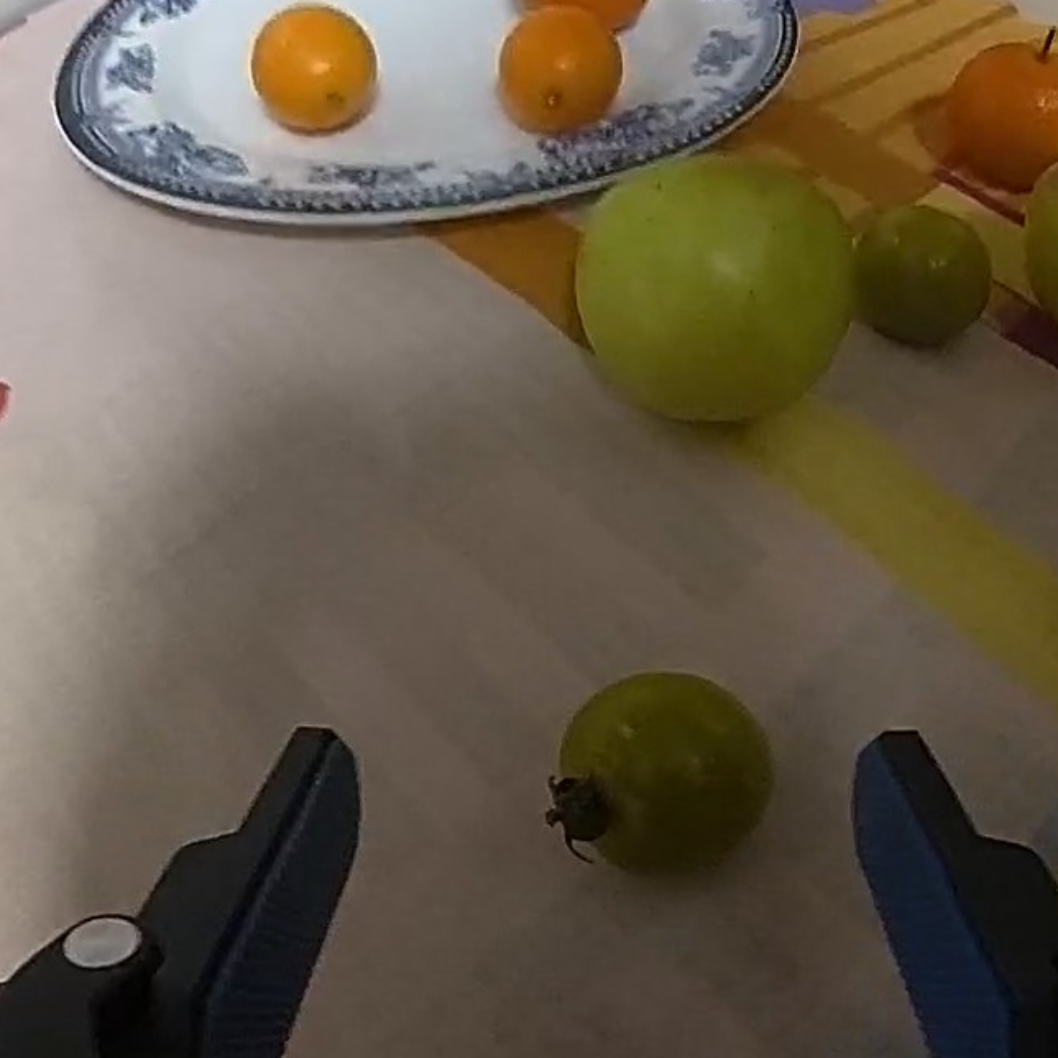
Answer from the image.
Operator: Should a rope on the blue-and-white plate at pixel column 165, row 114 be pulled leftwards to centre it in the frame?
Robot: no
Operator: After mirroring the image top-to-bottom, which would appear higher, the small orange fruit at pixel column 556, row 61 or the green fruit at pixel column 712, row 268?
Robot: the green fruit
